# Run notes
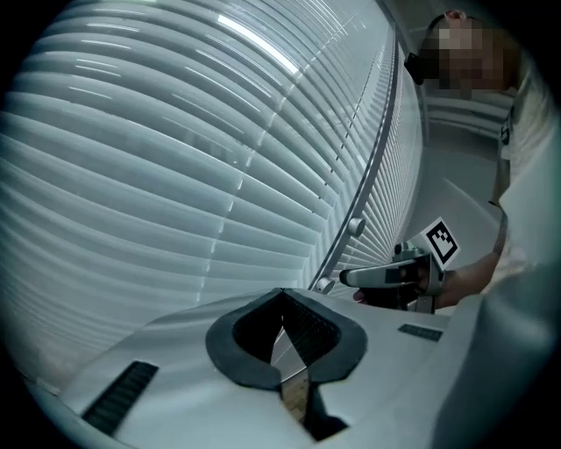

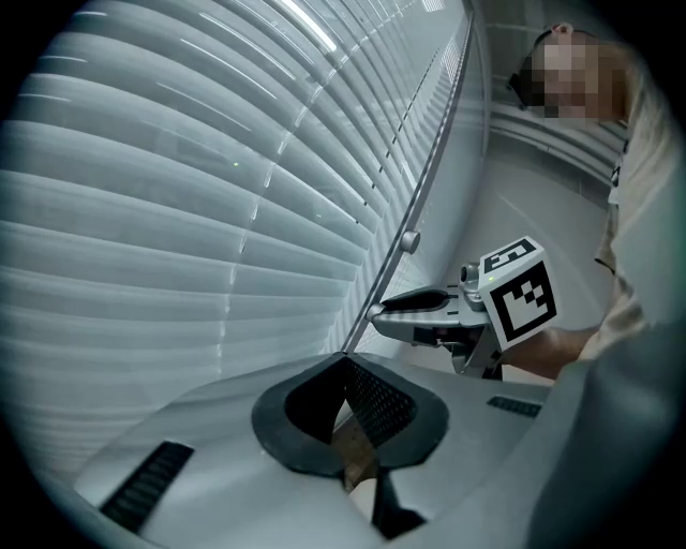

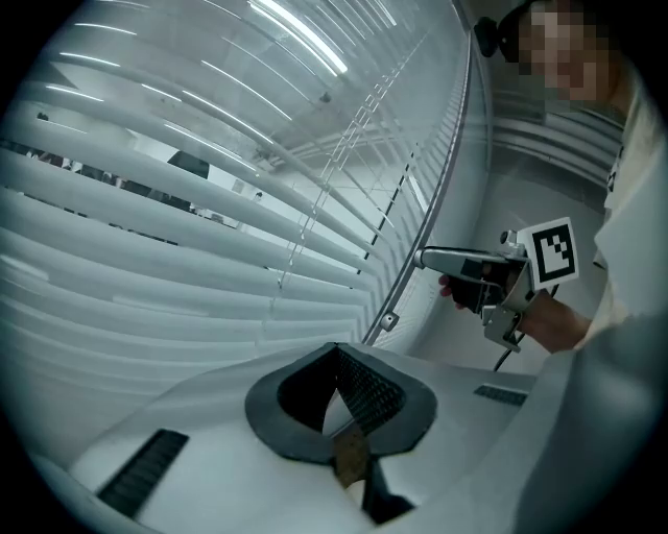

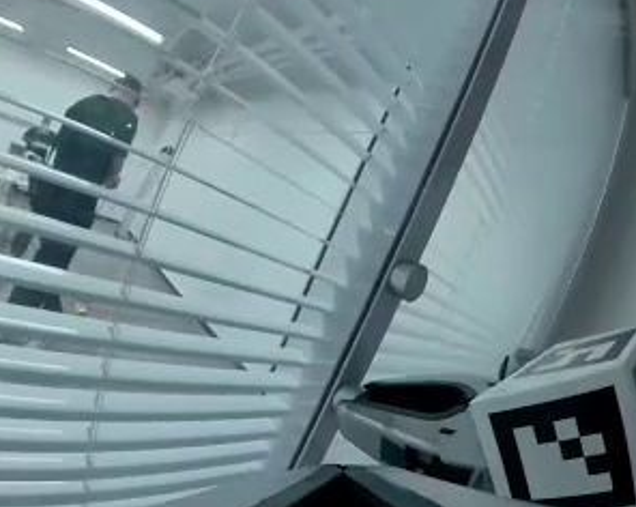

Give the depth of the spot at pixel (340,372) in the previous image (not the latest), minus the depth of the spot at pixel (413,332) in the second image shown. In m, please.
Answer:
-0.057
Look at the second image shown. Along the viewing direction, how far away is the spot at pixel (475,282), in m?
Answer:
0.139
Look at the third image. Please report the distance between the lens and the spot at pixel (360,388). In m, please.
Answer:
0.076
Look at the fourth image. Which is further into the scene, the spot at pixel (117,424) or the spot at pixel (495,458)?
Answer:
spot at pixel (117,424)
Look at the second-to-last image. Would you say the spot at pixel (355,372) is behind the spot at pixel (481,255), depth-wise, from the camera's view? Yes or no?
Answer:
no
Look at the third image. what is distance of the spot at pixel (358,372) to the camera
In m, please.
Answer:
0.078
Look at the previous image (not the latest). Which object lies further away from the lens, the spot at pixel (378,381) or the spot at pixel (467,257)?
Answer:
spot at pixel (467,257)
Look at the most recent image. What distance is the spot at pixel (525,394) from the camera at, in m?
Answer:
0.100
